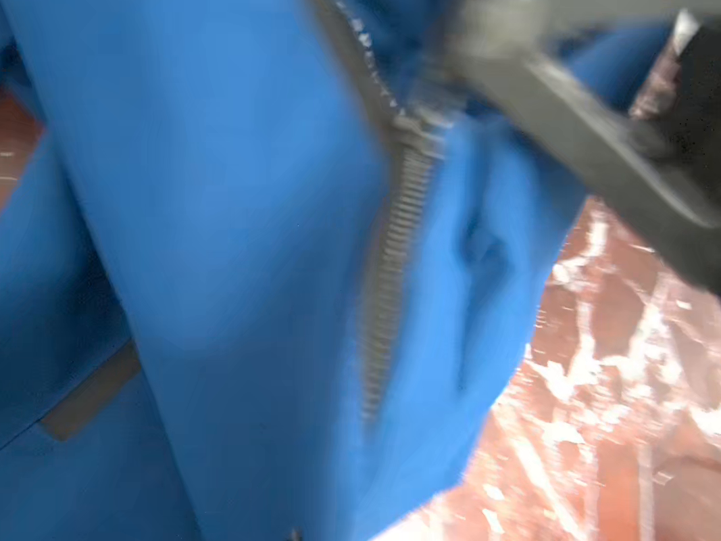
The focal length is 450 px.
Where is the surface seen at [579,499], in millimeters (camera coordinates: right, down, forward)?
(142, 142, 307)

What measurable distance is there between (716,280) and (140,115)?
135mm

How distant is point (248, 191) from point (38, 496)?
13.0 cm

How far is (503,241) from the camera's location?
12.1cm

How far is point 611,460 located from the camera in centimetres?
33.4

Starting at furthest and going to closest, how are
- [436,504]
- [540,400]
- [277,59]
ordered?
[540,400]
[436,504]
[277,59]

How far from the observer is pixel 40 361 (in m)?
0.146

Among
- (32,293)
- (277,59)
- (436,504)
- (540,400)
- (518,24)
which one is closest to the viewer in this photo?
(518,24)

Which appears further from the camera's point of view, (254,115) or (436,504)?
(436,504)

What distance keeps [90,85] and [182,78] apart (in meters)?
0.028

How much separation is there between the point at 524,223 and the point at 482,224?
0.50 inches

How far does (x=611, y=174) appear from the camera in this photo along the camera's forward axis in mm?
101

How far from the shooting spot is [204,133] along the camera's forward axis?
0.341 feet

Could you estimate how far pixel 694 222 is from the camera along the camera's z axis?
0.103 m

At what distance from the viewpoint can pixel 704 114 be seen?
0.365ft

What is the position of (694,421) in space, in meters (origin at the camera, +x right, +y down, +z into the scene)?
(0.272, 0.118, 0.398)

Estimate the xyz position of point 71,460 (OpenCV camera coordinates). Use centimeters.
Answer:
(-10.4, 6.3, 14.8)

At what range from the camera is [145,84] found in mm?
106

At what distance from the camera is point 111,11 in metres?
0.109

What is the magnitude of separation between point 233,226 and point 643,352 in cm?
38.8

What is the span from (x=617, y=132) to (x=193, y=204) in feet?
0.293

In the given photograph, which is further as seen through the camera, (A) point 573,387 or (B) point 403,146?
(A) point 573,387

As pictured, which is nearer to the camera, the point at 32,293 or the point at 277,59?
the point at 277,59
